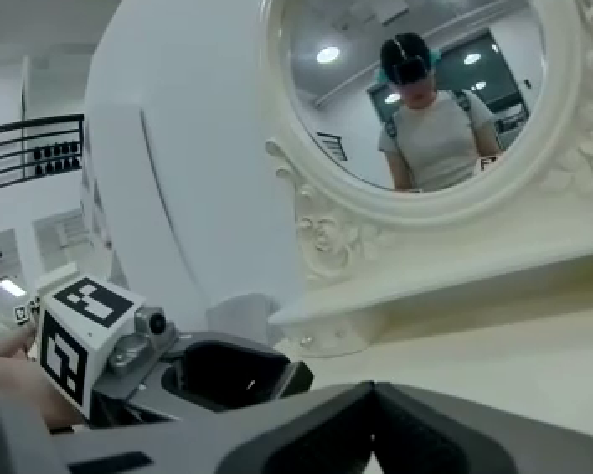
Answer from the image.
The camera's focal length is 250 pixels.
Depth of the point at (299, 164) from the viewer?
Close to 19 inches.

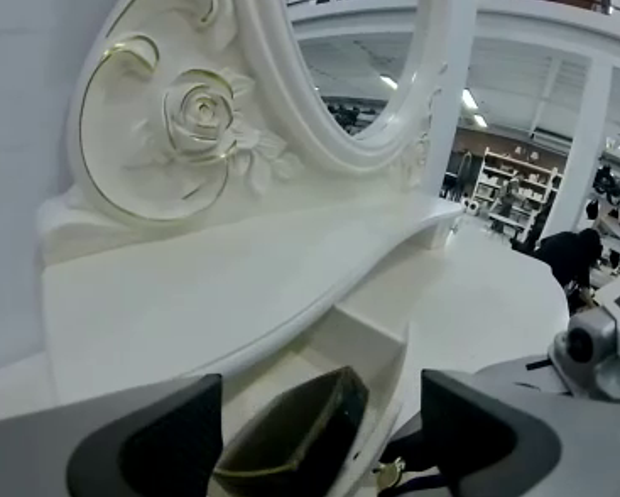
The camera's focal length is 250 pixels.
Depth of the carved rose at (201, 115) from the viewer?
Close to 6 inches.

